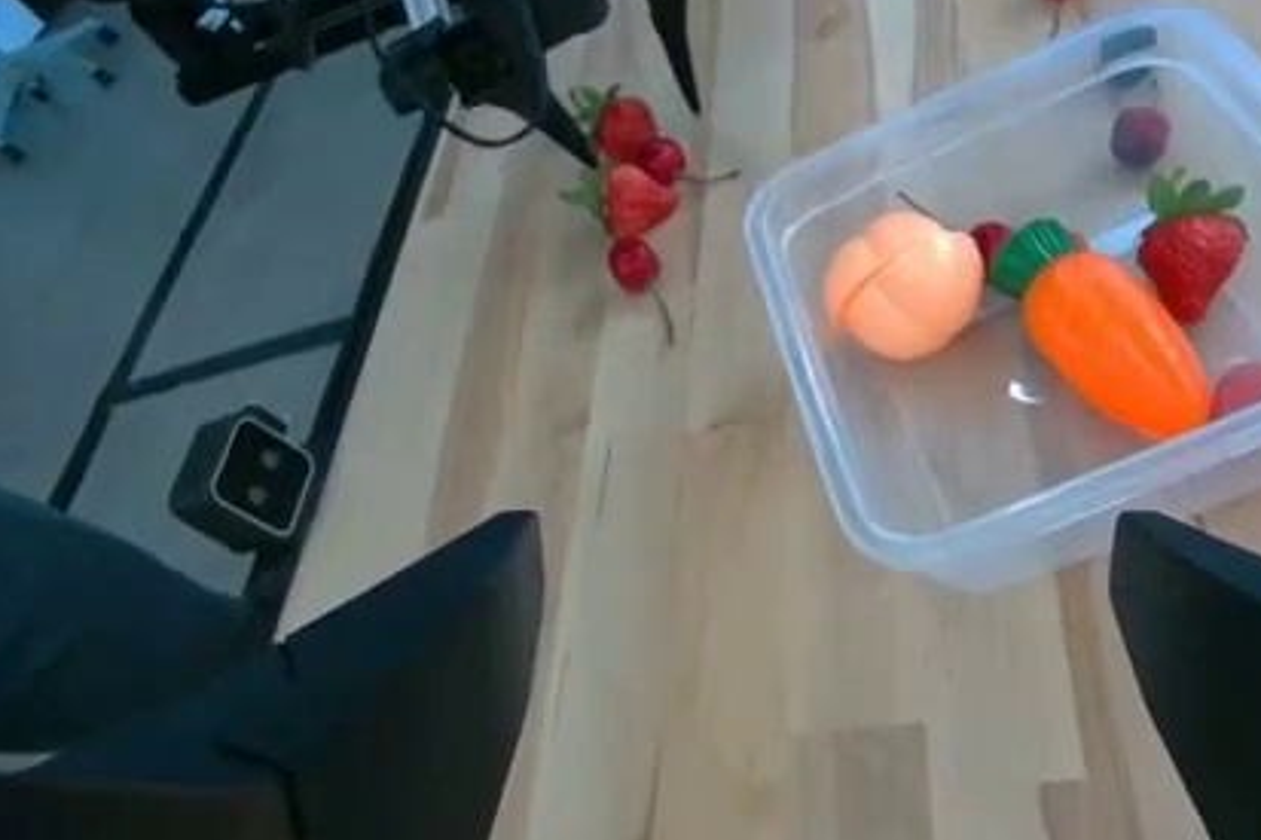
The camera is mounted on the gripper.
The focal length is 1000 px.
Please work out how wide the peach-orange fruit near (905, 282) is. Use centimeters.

5.4 cm

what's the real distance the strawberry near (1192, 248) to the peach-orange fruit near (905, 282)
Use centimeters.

9.2 cm

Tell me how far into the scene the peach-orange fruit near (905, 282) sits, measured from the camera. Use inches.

13.2 in

